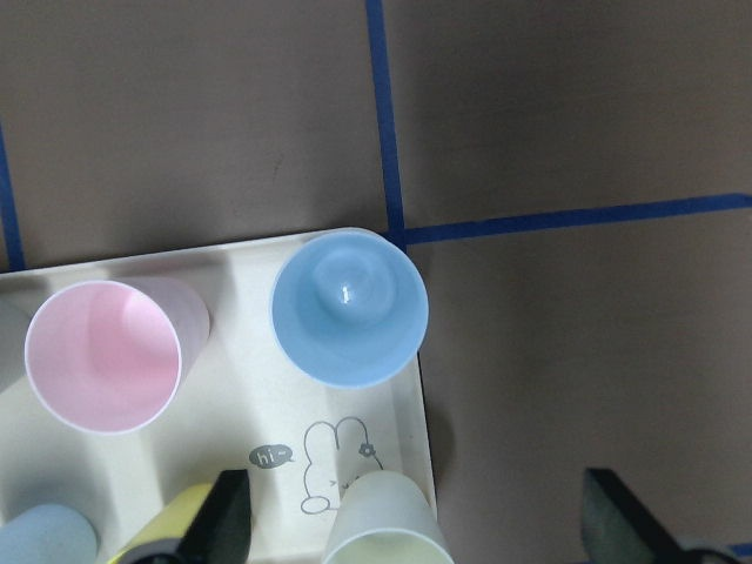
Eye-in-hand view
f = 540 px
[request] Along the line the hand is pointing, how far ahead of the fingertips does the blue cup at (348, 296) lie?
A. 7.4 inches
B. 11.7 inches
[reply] A. 7.4 inches
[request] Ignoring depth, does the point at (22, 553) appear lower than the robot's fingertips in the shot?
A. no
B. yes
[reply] B. yes
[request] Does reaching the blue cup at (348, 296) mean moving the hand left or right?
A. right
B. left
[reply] B. left
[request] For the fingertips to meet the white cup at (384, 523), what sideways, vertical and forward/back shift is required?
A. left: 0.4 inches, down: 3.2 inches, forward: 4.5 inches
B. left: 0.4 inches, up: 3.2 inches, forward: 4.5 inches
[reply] A. left: 0.4 inches, down: 3.2 inches, forward: 4.5 inches
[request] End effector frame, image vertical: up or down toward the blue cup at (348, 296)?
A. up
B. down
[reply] A. up
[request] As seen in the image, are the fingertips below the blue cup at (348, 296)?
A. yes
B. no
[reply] A. yes
